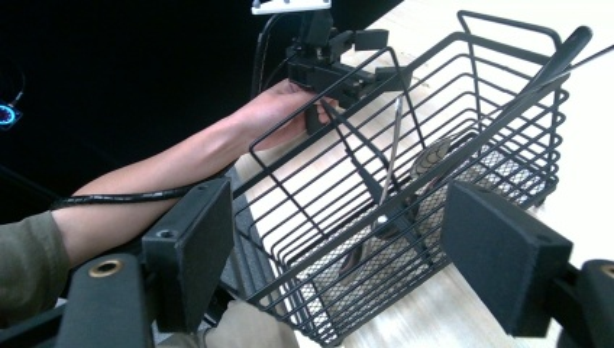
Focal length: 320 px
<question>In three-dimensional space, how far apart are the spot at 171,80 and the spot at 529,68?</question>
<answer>~100.5 cm</answer>
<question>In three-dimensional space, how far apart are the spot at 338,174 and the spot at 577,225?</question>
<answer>~20.9 cm</answer>
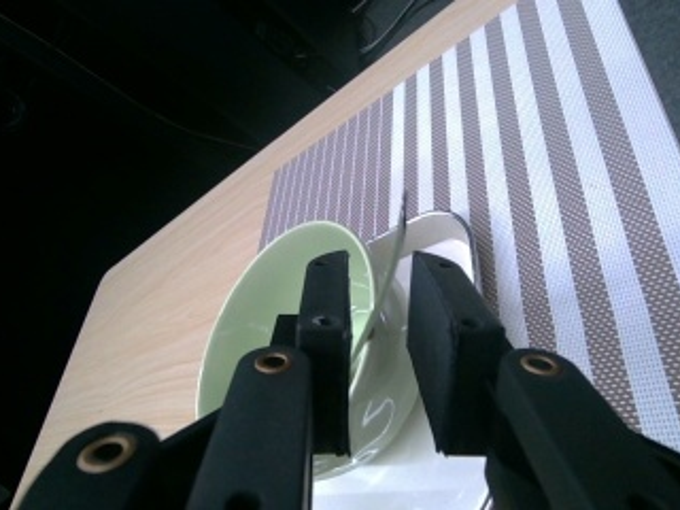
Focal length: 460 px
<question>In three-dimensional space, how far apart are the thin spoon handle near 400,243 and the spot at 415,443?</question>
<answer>~10.1 cm</answer>
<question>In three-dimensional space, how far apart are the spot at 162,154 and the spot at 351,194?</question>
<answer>~145.1 cm</answer>
